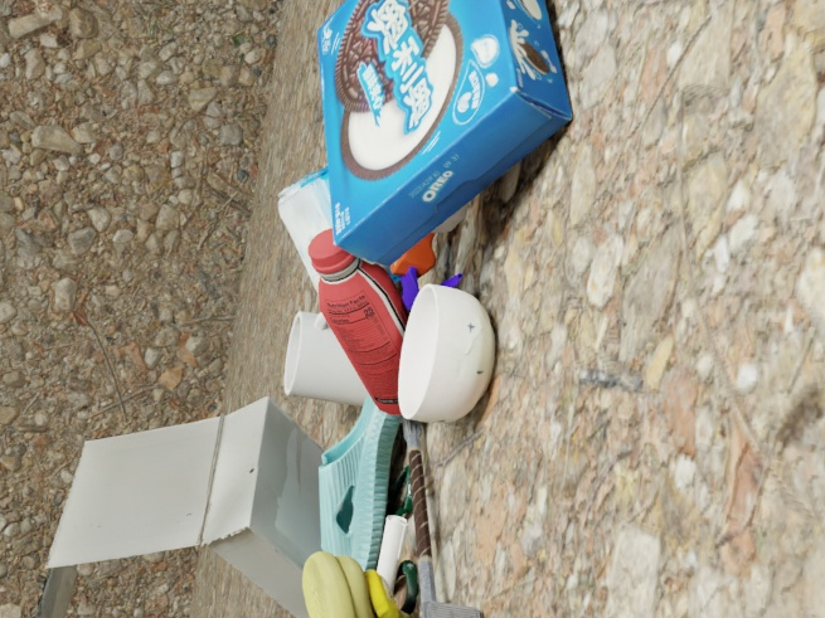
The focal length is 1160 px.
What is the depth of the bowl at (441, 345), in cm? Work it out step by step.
Endpoints: (445, 285), (445, 422)
Real span: about 10.3 cm
Span in pixels = 422 - 285 = 137 px
Distance = focal length * real span / span in pixels = 1160 * 10.3 / 137 = 87.2 cm
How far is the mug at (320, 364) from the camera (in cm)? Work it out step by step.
Endpoints: (320, 313), (320, 399)
Real span: about 9.3 cm
Span in pixels = 399 - 313 = 86 px
Distance = focal length * real span / span in pixels = 1160 * 9.3 / 86 = 125.4 cm
